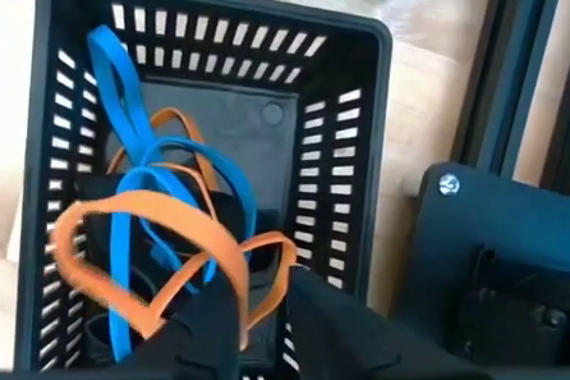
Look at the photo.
Prompt: Estimate how much forward motion is left before the fingertips come level with the black basket @ [272, 68]. [m] No need to be exact.
Response: 0.08 meters along the approach axis.

